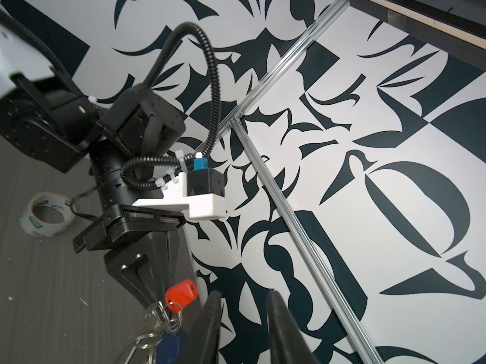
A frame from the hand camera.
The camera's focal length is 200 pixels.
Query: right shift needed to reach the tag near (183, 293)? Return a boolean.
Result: false
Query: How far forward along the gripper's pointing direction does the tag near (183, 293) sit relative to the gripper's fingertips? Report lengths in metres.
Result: Roughly 0.075 m.
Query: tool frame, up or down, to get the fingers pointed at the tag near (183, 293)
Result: Down.
